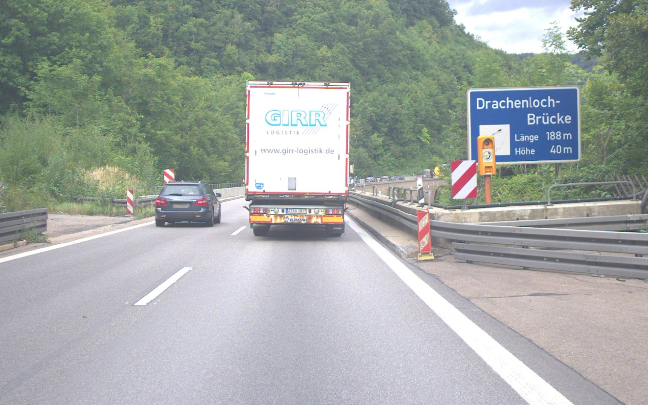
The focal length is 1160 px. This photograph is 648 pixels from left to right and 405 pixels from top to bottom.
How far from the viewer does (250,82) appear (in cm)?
2754

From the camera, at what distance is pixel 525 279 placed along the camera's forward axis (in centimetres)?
1750

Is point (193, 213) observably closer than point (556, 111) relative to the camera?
No

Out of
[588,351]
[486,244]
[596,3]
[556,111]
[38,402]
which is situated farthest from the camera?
[556,111]

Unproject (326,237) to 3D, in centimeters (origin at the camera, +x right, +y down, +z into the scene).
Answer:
(13, 99, 2945)

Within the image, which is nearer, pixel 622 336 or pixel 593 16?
pixel 622 336

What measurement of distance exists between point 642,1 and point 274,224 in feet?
37.8

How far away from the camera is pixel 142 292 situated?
50.1 feet

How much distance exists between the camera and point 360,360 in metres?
9.77

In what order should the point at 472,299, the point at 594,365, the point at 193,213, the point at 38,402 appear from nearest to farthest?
the point at 38,402 < the point at 594,365 < the point at 472,299 < the point at 193,213

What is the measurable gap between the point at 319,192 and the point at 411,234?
2.45m

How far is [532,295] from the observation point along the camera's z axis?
15119 millimetres

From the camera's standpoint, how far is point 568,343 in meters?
10.8

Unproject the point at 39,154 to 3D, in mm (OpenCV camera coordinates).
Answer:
(-15650, -2452, 64148)

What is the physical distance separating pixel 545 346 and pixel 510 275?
25.1ft

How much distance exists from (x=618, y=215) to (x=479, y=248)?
3.61 meters

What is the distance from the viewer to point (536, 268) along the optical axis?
19.1m

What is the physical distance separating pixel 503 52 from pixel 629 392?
1462 inches

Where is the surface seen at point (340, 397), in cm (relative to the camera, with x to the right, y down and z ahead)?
(13, 138, 804)

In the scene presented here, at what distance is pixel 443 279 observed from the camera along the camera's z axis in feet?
58.6

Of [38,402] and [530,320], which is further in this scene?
[530,320]

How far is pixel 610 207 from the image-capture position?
22885 millimetres

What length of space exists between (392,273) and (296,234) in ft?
39.7
